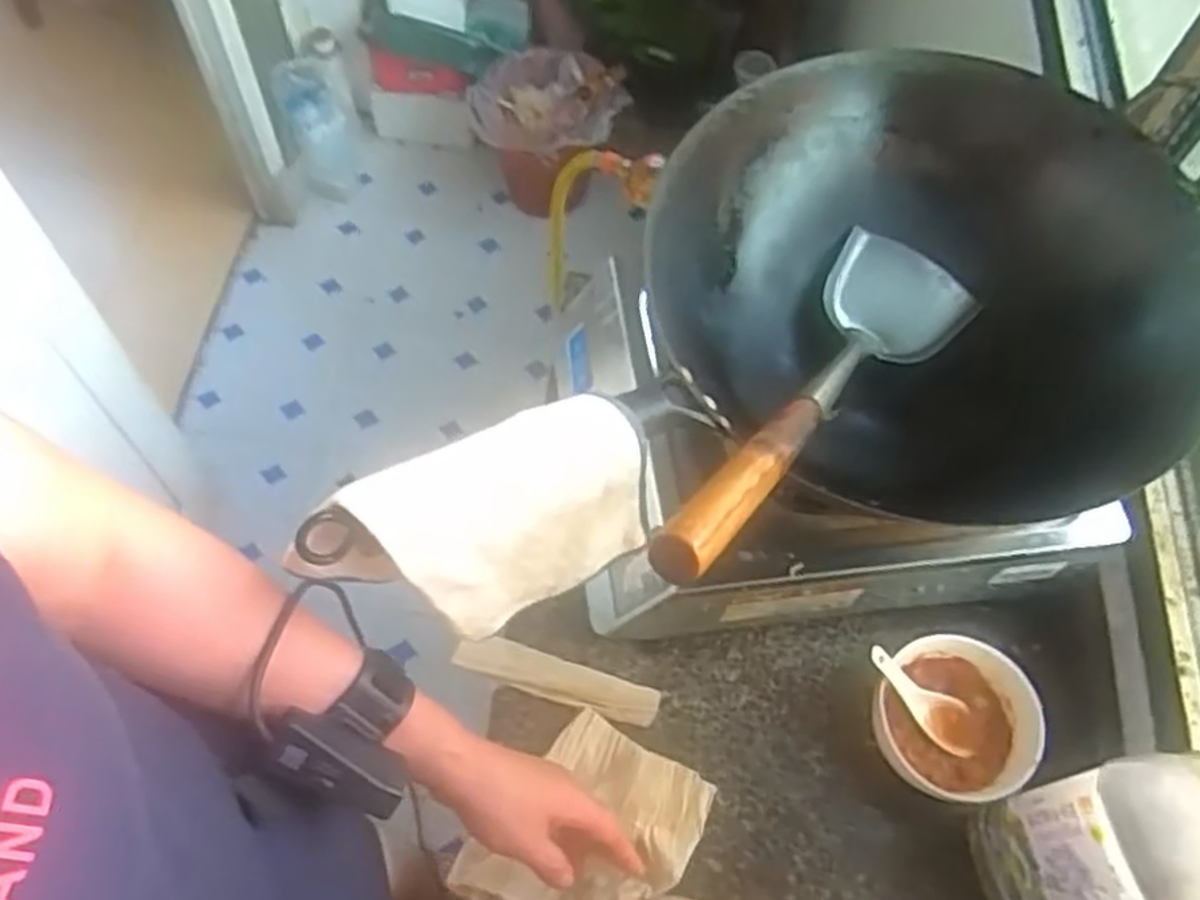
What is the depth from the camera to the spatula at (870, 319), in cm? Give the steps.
Edge pixels: (649, 563), (946, 269)
Physical size across the line of sight ≈ 24.4 cm
Size in the image = √((946 - 649)² + (563 - 269)²) = 418 px
Focal length ≈ 880 px
Depth = focal length · physical size / size in the image = 880 · 24.4 / 418 = 51.4 cm
